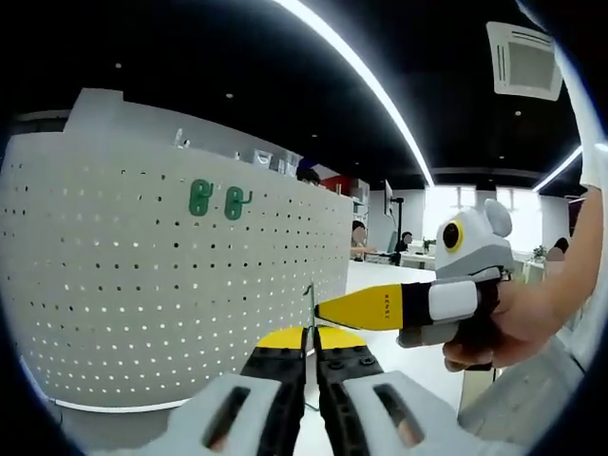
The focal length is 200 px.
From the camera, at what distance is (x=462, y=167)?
3596 millimetres

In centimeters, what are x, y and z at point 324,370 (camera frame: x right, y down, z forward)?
(0.6, 5.0, 6.1)

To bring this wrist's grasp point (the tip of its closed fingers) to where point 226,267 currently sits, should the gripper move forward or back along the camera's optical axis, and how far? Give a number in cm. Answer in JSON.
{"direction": "forward", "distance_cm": 13.0}

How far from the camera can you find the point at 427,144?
3.089 m

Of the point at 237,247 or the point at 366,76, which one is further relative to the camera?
the point at 366,76

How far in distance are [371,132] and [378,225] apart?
9.022 feet

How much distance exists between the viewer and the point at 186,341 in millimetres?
205

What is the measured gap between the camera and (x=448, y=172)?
12.992 ft

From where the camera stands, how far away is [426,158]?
11.907 ft

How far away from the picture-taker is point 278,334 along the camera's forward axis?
0.093 m

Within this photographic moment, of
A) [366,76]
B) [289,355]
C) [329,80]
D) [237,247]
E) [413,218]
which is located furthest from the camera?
[413,218]

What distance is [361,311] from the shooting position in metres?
0.104

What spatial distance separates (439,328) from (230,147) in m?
3.209

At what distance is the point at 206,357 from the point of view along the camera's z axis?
226 millimetres

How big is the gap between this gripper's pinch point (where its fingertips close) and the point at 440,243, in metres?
0.144

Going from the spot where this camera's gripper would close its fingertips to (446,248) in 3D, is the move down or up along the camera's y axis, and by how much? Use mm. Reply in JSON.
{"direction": "up", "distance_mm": 36}

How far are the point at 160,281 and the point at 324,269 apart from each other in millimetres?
318

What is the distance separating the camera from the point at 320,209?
15.68 inches

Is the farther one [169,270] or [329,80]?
[329,80]

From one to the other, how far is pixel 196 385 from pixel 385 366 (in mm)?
380

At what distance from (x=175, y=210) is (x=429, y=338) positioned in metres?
0.270

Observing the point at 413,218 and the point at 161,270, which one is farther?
the point at 413,218

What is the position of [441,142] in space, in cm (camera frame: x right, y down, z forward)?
(250.6, -169.2, 286.0)

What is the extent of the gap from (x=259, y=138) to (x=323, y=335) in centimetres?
357.4

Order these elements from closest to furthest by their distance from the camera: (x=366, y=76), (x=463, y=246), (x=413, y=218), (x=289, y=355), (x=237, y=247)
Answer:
(x=289, y=355), (x=463, y=246), (x=237, y=247), (x=366, y=76), (x=413, y=218)

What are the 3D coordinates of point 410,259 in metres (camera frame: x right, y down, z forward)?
(1.829, 0.480, 3.194)

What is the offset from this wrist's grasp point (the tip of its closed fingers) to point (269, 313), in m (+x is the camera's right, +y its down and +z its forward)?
(-0.061, 0.084, 0.190)
